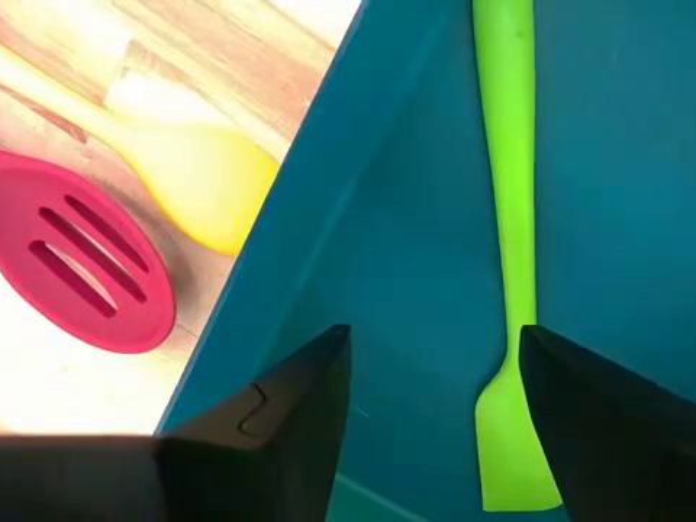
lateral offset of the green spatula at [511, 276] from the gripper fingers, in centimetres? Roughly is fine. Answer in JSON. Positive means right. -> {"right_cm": 3}
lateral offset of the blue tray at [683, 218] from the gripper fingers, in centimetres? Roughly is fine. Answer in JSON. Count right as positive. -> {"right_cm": 9}
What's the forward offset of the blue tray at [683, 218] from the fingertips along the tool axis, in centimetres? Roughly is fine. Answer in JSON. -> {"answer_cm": 6}
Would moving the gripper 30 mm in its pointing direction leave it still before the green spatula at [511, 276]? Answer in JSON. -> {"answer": true}
